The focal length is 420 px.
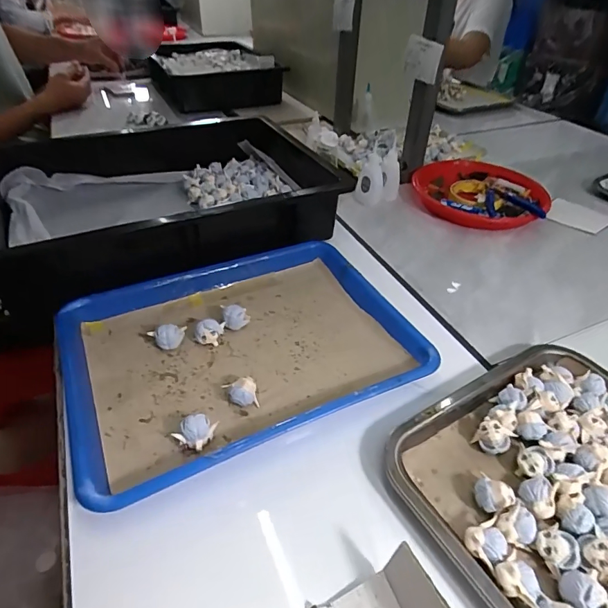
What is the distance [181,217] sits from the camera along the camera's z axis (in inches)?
19.77

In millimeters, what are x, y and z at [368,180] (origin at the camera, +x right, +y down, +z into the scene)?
(103, -198, 677)

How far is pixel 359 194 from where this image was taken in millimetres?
693

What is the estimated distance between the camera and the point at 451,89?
108.6cm

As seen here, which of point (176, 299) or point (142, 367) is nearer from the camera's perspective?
point (142, 367)

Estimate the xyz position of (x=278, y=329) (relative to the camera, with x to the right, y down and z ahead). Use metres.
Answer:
(-0.028, 0.029, 0.470)

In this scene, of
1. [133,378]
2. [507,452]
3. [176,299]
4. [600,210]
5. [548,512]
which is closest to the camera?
[548,512]

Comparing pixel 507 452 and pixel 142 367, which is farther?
pixel 142 367

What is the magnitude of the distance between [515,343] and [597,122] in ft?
6.371

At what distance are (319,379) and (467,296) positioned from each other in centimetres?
23.0

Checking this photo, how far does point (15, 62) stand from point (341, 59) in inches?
48.09

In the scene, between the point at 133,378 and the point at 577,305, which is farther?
the point at 577,305

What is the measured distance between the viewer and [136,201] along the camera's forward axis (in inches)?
32.62

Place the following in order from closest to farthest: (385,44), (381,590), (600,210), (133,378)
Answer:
(381,590) → (133,378) → (600,210) → (385,44)

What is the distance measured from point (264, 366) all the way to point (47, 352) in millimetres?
768

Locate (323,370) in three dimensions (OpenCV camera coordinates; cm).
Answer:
(1.9, 6.6, 41.9)

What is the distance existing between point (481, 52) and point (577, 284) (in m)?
0.865

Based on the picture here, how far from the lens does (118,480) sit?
33.4 cm

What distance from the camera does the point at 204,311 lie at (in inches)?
19.84

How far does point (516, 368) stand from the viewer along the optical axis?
15.93 inches

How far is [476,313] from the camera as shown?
0.494m

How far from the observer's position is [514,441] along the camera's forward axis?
1.164 feet

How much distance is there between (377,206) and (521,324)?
1.009ft
